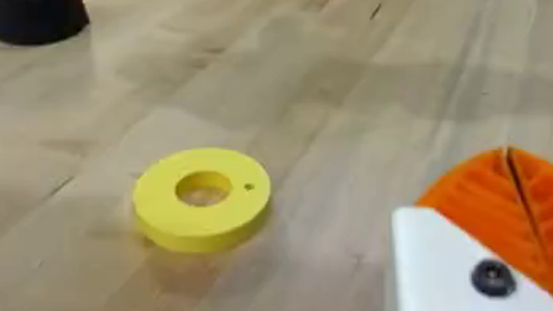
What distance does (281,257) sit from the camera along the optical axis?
1.231 ft

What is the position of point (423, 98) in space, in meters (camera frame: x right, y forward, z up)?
(0.137, 0.527, 0.054)

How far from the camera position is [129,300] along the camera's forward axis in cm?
35.2

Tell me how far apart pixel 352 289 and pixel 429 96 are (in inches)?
9.50

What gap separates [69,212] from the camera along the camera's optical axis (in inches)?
16.13

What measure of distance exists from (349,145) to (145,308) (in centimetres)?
20.1

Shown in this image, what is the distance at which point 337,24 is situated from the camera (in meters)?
0.643

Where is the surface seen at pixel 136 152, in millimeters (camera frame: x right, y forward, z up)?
(-104, 461, 3)

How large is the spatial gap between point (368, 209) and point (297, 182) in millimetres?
58

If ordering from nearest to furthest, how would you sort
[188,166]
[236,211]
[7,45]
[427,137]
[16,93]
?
1. [236,211]
2. [188,166]
3. [427,137]
4. [16,93]
5. [7,45]

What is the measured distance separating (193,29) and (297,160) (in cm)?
24.3

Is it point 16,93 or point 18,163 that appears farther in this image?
point 16,93

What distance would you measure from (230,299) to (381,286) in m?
0.091

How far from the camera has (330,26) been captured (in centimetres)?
64.2

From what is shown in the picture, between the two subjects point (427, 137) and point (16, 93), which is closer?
point (427, 137)

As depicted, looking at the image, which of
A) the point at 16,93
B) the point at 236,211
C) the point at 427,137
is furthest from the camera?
the point at 16,93

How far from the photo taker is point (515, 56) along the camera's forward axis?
59.4 cm

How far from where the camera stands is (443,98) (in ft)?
1.730

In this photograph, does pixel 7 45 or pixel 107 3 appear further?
pixel 107 3

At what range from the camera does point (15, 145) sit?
1.531 feet

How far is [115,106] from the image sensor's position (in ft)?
1.675

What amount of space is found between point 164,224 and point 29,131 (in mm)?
169

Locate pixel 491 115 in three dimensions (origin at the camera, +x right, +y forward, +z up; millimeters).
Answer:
(195, 504, 36)
